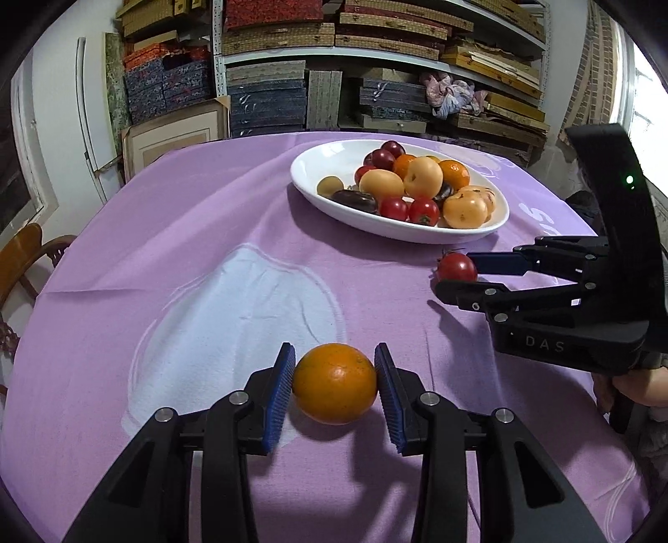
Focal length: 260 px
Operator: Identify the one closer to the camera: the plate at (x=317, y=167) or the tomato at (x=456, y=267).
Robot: the tomato
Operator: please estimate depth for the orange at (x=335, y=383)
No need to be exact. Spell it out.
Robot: ten centimetres
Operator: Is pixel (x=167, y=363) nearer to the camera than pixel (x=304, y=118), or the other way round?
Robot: pixel (x=167, y=363)
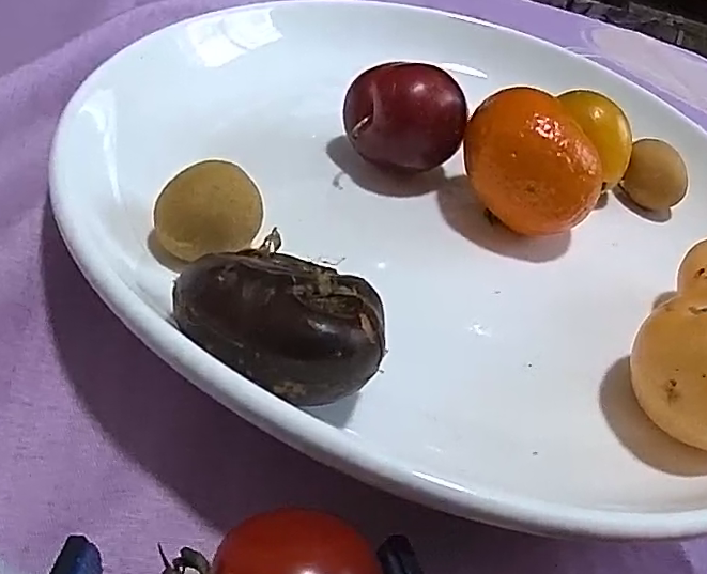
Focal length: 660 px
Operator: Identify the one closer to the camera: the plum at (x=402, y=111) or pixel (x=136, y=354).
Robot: pixel (x=136, y=354)
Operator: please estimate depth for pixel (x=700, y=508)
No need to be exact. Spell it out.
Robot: eleven centimetres
